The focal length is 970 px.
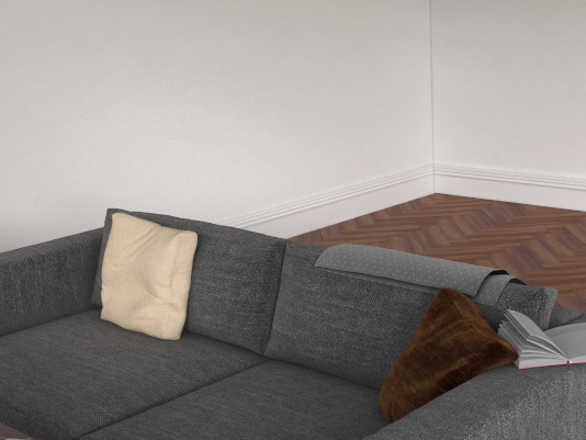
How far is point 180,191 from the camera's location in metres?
6.14

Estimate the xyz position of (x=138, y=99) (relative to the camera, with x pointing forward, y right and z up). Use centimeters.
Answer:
(583, -91, 71)

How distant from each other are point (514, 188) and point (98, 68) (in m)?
3.46

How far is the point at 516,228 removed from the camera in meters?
6.74

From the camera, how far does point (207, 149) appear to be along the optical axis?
6.27 meters

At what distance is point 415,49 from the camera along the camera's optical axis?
7.68 metres

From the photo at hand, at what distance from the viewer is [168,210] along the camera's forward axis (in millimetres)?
6088

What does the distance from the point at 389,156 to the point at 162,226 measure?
3.91 metres

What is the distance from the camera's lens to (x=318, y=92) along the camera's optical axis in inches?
273

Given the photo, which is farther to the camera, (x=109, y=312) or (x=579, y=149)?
(x=579, y=149)

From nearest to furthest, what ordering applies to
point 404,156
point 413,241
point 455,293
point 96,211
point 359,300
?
point 455,293
point 359,300
point 96,211
point 413,241
point 404,156

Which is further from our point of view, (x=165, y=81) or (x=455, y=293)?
(x=165, y=81)

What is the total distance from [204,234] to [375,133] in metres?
3.75

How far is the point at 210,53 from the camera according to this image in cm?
618

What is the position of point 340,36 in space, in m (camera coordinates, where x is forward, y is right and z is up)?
(7.04, 0.35, 1.31)

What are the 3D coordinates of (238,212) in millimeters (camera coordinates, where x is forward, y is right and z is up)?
(6521, -360, 49)

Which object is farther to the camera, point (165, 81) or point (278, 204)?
point (278, 204)

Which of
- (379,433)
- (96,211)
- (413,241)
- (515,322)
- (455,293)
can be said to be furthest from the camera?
(413,241)

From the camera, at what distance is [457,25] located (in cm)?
761

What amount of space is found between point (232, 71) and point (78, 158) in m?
1.27

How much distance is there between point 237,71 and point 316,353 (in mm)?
3317

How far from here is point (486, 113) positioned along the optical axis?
758 centimetres

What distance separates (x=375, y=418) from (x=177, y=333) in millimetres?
1104
